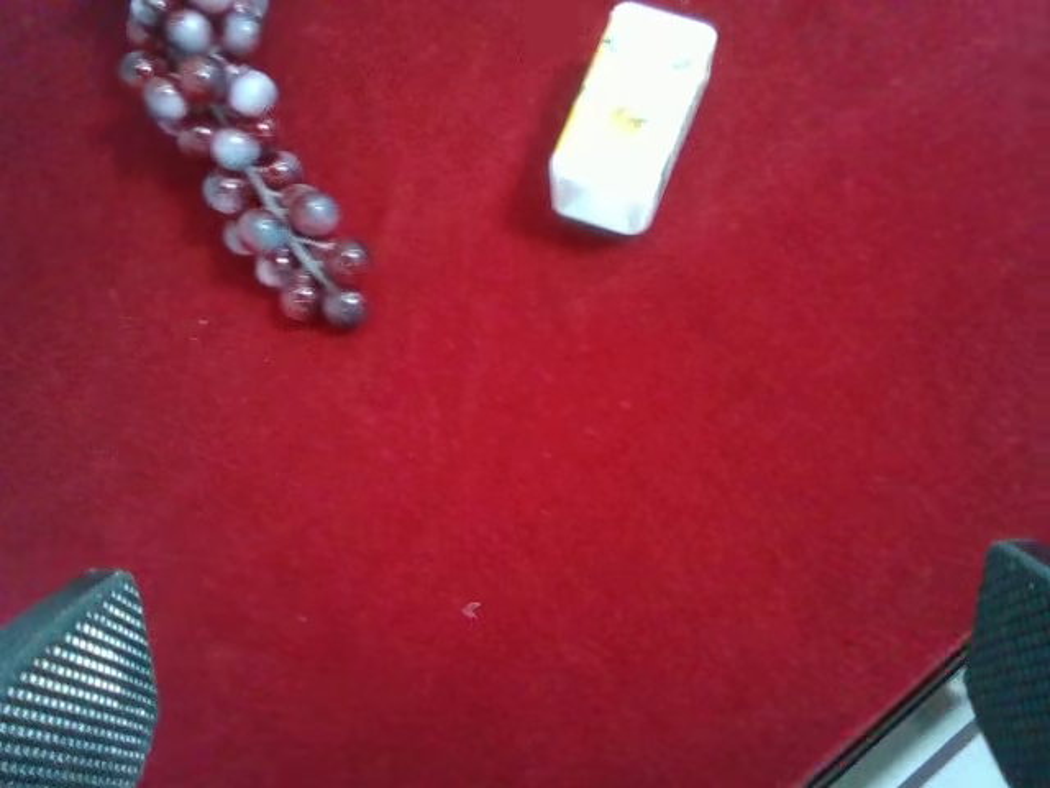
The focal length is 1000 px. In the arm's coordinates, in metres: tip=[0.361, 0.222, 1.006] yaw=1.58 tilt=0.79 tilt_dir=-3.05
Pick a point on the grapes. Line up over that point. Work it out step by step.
Grapes: at (240, 158)
Spot straight below the gripper: (605, 740)
Error right in the picture ≈ -0.133 m
Error up in the picture ≈ 0.223 m
Picture right, in the arm's axes = (cos(yaw), sin(yaw)) = (cos(1.58), sin(1.58)) = (-0.009, 1.000)
Picture up, in the arm's axes = (-sin(yaw), cos(yaw)) = (-1.000, -0.009)
Move = error right · picture right + error up · picture up = -0.133 · (-0.009, 1.000) + 0.223 · (-1.000, -0.009) = (-0.222, -0.135) m
New position = tip + move = (0.361, 0.222) + (-0.222, -0.135) = (0.139, 0.087) m
Length of the move = √((-0.222)² + (-0.135)²) = 0.260 m
Lined up already (within 0.02 m)? 0.260 ≥ 0.02, so no
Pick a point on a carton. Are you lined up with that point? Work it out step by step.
Carton: at (634, 117)
Spot straight below the gripper: (605, 740)
Error right in the picture ≈ 0.025 m
Error up in the picture ≈ 0.225 m
Picture right, in the arm's axes = (cos(yaw), sin(yaw)) = (cos(1.58), sin(1.58)) = (-0.009, 1.000)
Picture up, in the arm's axes = (-sin(yaw), cos(yaw)) = (-1.000, -0.009)
Move = error right · picture right + error up · picture up = 0.025 · (-0.009, 1.000) + 0.225 · (-1.000, -0.009) = (-0.225, 0.023) m
New position = tip + move = (0.361, 0.222) + (-0.225, 0.023) = (0.136, 0.245) m
Length of the move = √((-0.225)² + 0.023²) = 0.226 m
Lined up (within 0.02 m)? 0.226 ≥ 0.02, so no
